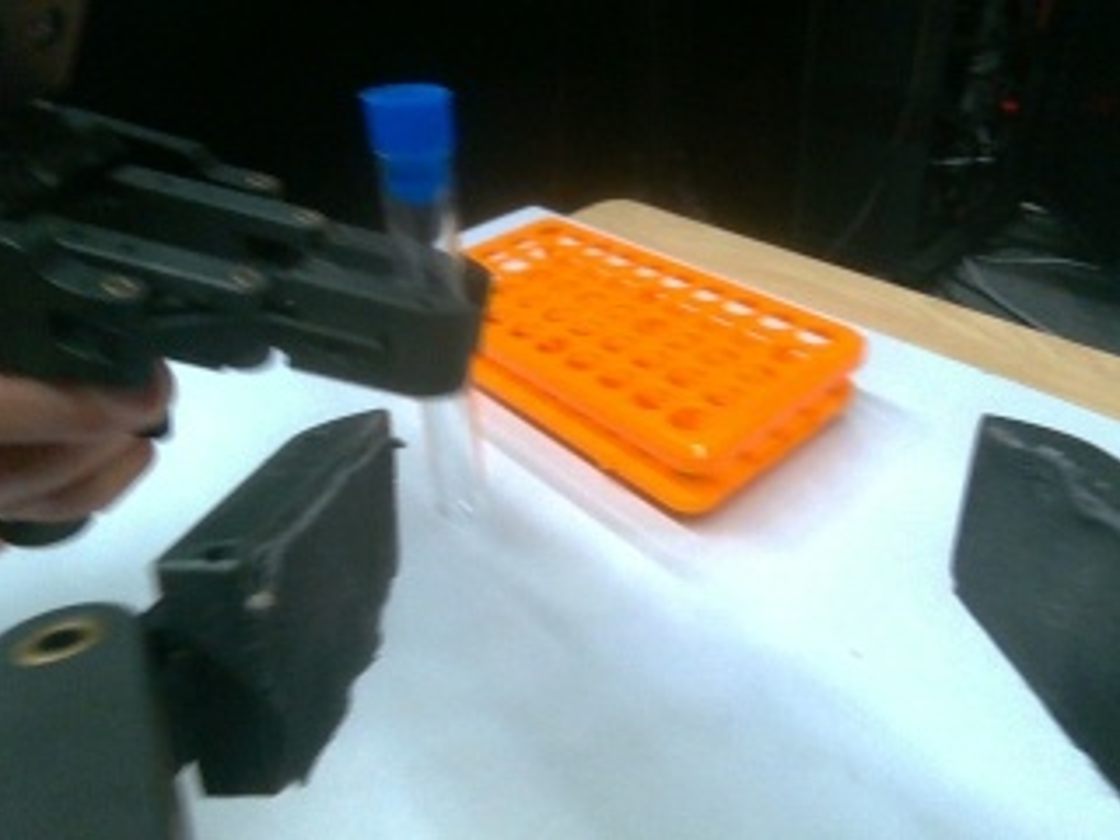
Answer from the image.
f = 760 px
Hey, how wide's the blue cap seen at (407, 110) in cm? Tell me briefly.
About 1.5 cm across.
